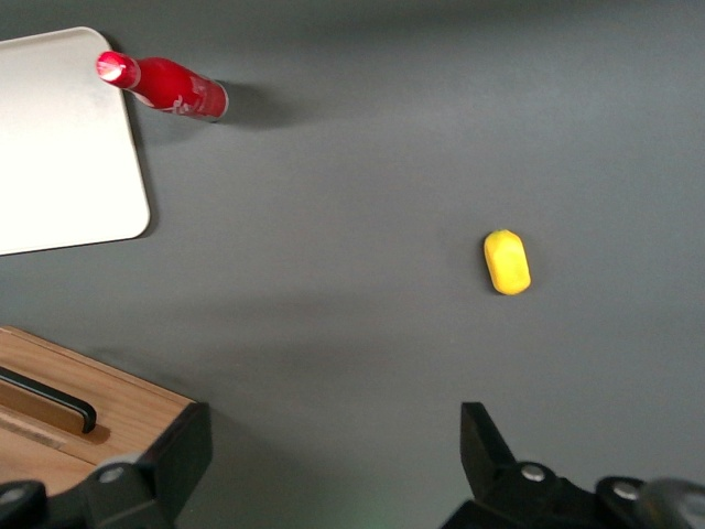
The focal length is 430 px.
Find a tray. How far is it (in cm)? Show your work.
Location: (67, 143)
Edges: (49, 33), (76, 245)
Apparent size = sqrt((76 - 49)^2 + (245 - 33)^2) = 214 px
Actual size ≈ 27.5 cm
Distance from the camera = focal length * actual size / apparent size = 430 * 27.5 / 214 = 55.3 cm
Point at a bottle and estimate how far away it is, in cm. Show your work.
Location: (164, 86)
Edges: (151, 107), (173, 61)
Apparent size = sqrt((173 - 151)^2 + (107 - 61)^2) = 51 px
Actual size ≈ 5.4 cm
Distance from the camera = focal length * actual size / apparent size = 430 * 5.4 / 51 = 45.5 cm
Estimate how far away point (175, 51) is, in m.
0.530
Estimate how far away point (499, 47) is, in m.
0.497
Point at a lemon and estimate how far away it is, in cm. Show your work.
Location: (506, 260)
Edges: (498, 229), (514, 294)
Apparent size = sqrt((514 - 498)^2 + (294 - 229)^2) = 67 px
Actual size ≈ 8.3 cm
Distance from the camera = focal length * actual size / apparent size = 430 * 8.3 / 67 = 53.3 cm
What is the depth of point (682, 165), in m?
0.509
